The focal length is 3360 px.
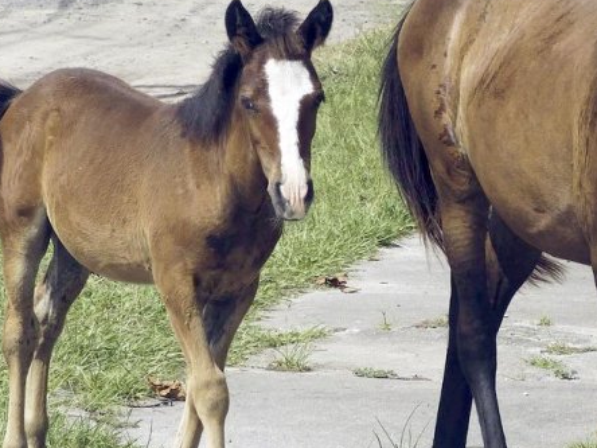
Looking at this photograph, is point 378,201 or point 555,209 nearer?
point 555,209

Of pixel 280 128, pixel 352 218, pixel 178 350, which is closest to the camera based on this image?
pixel 280 128

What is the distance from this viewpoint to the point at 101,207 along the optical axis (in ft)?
39.9

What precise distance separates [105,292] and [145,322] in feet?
3.52

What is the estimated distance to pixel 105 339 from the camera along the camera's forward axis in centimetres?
1553

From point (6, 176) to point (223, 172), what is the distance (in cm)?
181

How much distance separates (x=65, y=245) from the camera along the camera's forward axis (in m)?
12.6

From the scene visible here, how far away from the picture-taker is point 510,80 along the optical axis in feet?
37.3

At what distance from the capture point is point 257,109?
10964mm

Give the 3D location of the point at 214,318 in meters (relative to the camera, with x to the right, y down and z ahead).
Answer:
(-0.29, 0.33, 11.74)

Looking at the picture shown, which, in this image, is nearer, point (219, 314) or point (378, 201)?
point (219, 314)

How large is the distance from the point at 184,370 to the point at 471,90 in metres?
3.81

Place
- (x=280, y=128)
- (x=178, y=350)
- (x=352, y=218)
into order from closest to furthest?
(x=280, y=128) → (x=178, y=350) → (x=352, y=218)

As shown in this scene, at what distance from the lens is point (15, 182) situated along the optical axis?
1284 cm

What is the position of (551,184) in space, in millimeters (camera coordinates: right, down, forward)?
(816, -126, 10797)

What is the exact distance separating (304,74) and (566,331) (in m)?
6.39

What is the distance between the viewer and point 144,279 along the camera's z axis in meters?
12.2

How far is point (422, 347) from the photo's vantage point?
1656 centimetres

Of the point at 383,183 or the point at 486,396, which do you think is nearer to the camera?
the point at 486,396

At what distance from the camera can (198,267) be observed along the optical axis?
37.2 feet

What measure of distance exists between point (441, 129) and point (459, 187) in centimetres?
23

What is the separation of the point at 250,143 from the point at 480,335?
1.32 metres

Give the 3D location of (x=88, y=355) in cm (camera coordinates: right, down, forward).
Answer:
(-96, 60, 1524)
